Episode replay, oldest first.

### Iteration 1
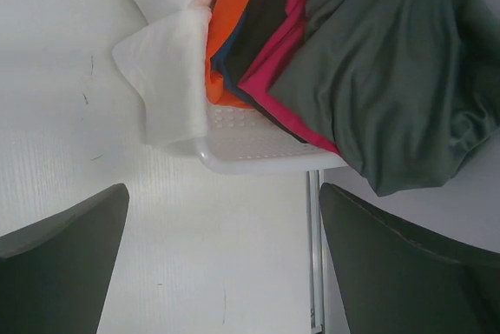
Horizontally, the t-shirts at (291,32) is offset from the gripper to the right.
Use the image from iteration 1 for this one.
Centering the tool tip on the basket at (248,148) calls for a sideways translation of 32 millimeters right.

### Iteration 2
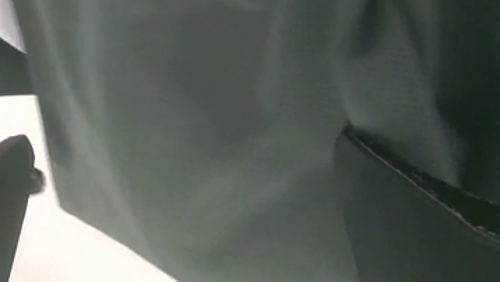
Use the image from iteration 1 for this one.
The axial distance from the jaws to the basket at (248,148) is 170 millimeters.
